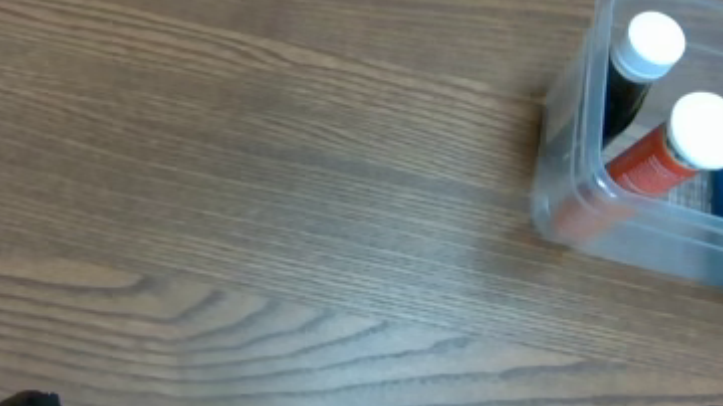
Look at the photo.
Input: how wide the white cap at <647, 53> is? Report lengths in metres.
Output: 0.035 metres.
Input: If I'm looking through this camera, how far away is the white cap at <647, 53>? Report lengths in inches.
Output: 12.2 inches.
